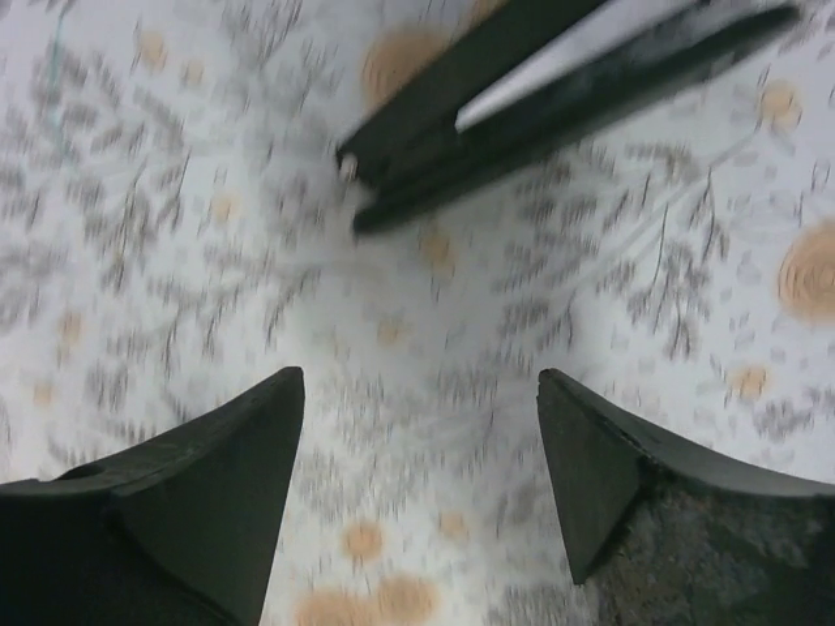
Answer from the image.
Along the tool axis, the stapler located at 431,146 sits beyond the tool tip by 7.6 centimetres.
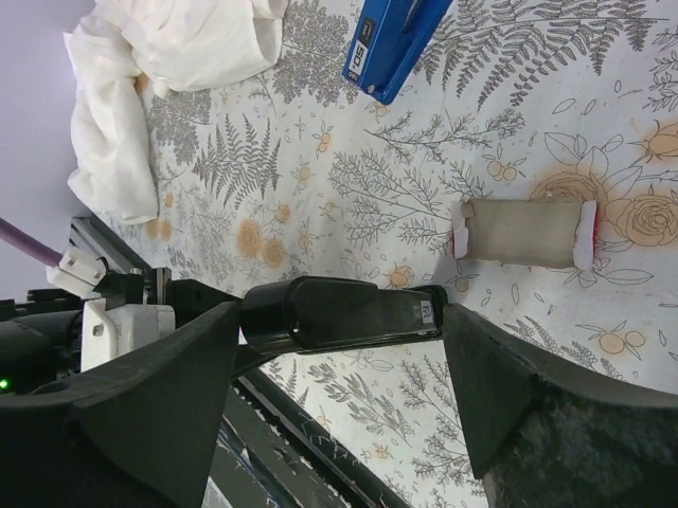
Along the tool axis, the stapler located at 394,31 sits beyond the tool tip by 20.7 centimetres.
